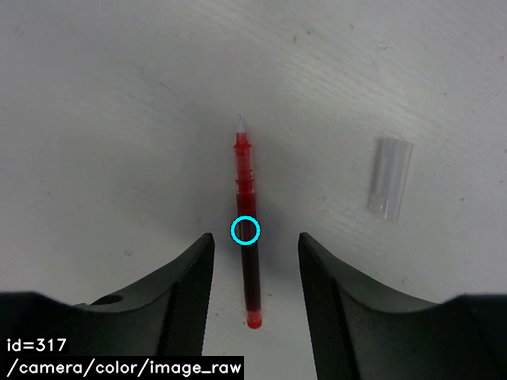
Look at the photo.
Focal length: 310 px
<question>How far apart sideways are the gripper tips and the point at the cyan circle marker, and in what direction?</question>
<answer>0.6 cm left</answer>
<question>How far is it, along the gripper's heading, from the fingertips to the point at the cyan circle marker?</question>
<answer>0.9 cm</answer>
